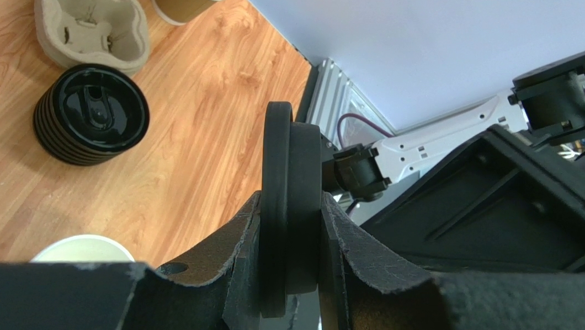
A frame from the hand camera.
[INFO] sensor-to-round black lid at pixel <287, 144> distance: 12.3cm
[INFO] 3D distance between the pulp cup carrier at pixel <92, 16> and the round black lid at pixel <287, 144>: 39.5cm
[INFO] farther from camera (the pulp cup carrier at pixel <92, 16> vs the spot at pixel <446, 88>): the spot at pixel <446, 88>
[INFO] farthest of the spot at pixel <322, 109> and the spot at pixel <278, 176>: the spot at pixel <322, 109>
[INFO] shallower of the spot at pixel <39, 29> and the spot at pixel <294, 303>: the spot at pixel <39, 29>
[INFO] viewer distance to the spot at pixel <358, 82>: 85.8cm
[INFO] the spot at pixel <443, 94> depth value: 85.0cm
